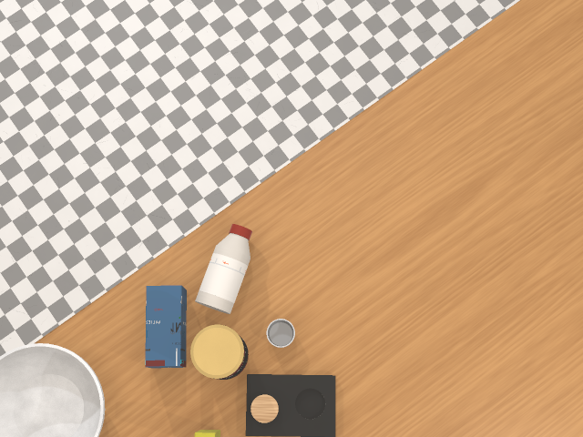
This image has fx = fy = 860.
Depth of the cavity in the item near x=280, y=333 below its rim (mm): 21 millimetres
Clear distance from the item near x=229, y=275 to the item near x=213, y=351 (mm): 22 millimetres
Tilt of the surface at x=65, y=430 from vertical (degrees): 90 deg
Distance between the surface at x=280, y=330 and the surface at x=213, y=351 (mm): 148 millimetres
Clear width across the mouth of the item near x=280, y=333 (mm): 35 millimetres
